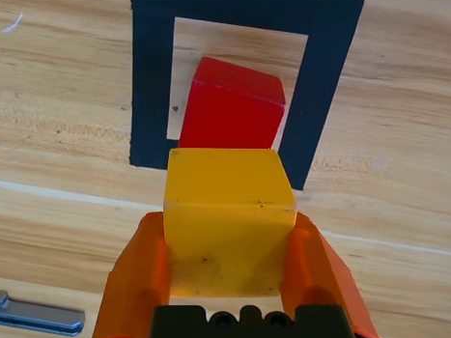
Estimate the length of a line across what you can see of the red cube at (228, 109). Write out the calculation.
Physical size ≈ 3.9 cm
Opposite edges: (188, 100), (281, 121)
Apparent size = √((281 − 188)² + (121 − 100)²) = 95 px
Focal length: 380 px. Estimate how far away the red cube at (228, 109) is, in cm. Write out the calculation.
Distance from the camera = focal length × physical size / apparent size = 380 × 3.9 / 95 = 15.6 cm
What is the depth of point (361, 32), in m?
0.17
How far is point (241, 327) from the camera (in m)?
0.08
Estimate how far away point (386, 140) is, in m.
0.20
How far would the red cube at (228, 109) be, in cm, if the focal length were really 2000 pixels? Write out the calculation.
Distance from the camera = focal length × physical size / apparent size = 2000 × 3.9 / 95 = 82.1 cm
